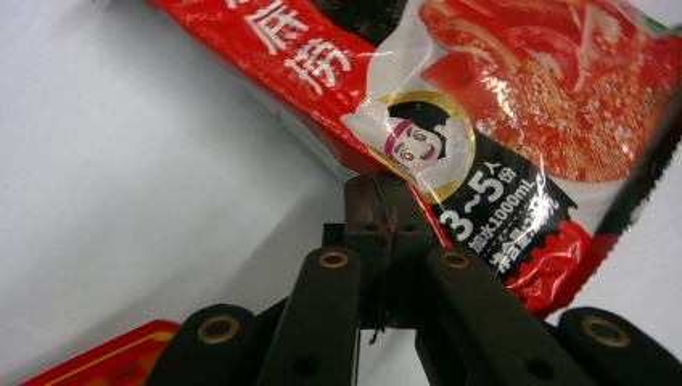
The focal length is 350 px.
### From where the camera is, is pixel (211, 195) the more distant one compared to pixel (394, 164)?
Yes

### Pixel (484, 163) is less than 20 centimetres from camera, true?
Yes

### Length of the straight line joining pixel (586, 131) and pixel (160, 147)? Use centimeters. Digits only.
14.3

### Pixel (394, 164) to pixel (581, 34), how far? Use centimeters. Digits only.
8.3

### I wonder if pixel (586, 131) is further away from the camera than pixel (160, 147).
No

